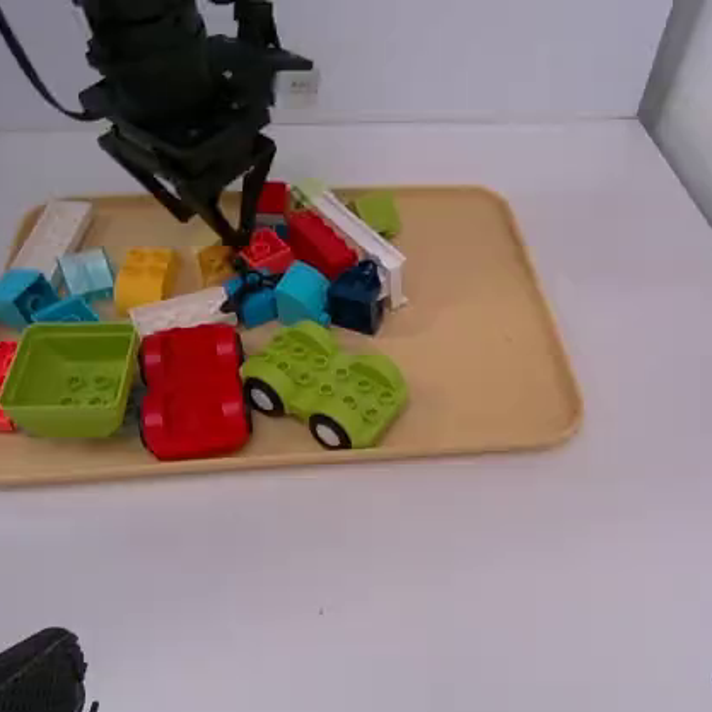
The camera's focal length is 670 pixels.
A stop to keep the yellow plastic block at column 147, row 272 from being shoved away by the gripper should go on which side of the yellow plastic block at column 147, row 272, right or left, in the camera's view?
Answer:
left
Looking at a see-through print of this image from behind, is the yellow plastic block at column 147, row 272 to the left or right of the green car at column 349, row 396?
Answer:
right
